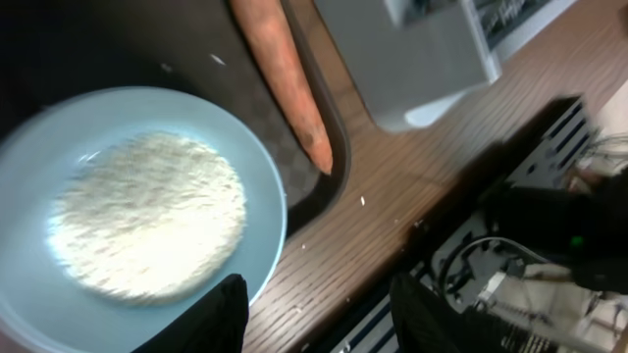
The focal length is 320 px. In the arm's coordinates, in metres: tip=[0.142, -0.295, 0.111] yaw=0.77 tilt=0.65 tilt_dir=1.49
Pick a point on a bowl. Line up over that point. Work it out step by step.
Bowl: pixel (57, 318)
Going straight down, the gripper lands at: (224, 226)
Offset right in the picture ≈ -0.079 m
Offset up in the picture ≈ -0.034 m
Picture right, in the arm's axes = (cos(yaw), sin(yaw)) = (cos(0.77), sin(0.77)) = (0.718, 0.696)
Picture up, in the arm's axes = (-sin(yaw), cos(yaw)) = (-0.696, 0.718)
Move = offset right × picture right + offset up × picture up = -0.079 × (0.718, 0.696) + (-0.034) × (-0.696, 0.718) = (-0.033, -0.079) m
Target = tip + move = (0.142, -0.295) + (-0.033, -0.079) = (0.109, -0.374) m
Distance to move = √((-0.033)² + (-0.079)²) = 0.086 m
Lined up already (within 0.02 m)? 0.086 ≥ 0.02, so no
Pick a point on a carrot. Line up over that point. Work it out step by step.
Carrot: pixel (260, 16)
Going straight down, the gripper lands at: (224, 226)
Offset right in the picture ≈ 0.015 m
Offset up in the picture ≈ 0.118 m
Picture right, in the arm's axes = (cos(yaw), sin(yaw)) = (cos(0.77), sin(0.77)) = (0.718, 0.696)
Picture up, in the arm's axes = (-sin(yaw), cos(yaw)) = (-0.696, 0.718)
Move = offset right × picture right + offset up × picture up = 0.015 × (0.718, 0.696) + 0.118 × (-0.696, 0.718) = (-0.071, 0.095) m
Target = tip + move = (0.142, -0.295) + (-0.071, 0.095) = (0.071, -0.200) m
Distance to move = √((-0.071)² + 0.095²) = 0.119 m
Lined up already (within 0.02 m)? 0.119 ≥ 0.02, so no
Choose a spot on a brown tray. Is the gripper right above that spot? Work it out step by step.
Brown tray: pixel (162, 43)
Going straight down, the gripper lands at: (224, 226)
Offset right in the picture ≈ -0.033 m
Offset up in the picture ≈ 0.103 m
Picture right, in the arm's axes = (cos(yaw), sin(yaw)) = (cos(0.77), sin(0.77)) = (0.718, 0.696)
Picture up, in the arm's axes = (-sin(yaw), cos(yaw)) = (-0.696, 0.718)
Move = offset right × picture right + offset up × picture up = -0.033 × (0.718, 0.696) + 0.103 × (-0.696, 0.718) = (-0.095, 0.051) m
Target = tip + move = (0.142, -0.295) + (-0.095, 0.051) = (0.047, -0.244) m
Distance to move = √((-0.095)² + 0.051²) = 0.108 m
Lined up (within 0.02 m)? 0.108 ≥ 0.02, so no
